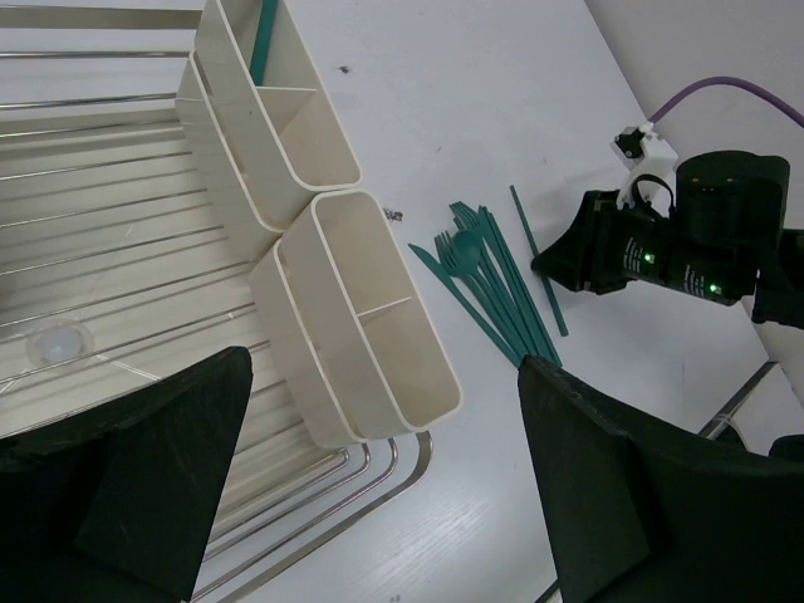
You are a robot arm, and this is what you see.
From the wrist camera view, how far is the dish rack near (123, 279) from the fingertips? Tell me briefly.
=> Distance from the claw tips to the dish rack near (123, 279) is estimated at 275 mm.
